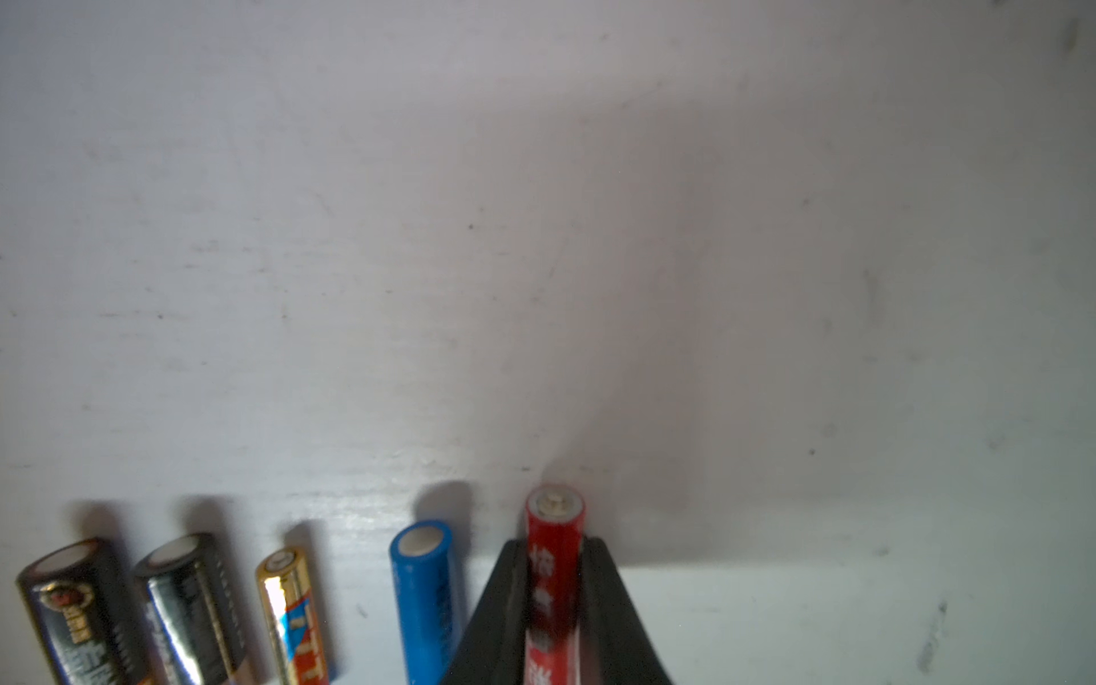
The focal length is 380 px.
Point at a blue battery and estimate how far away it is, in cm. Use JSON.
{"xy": [424, 540], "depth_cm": 8.6}
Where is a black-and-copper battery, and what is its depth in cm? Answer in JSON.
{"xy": [188, 607], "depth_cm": 8.6}
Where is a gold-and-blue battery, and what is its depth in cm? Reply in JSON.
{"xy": [283, 581], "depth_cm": 8.8}
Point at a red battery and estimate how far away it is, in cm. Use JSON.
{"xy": [553, 505], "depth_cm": 8.5}
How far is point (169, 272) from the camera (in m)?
0.080
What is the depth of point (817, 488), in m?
0.091
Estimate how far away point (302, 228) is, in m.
0.078
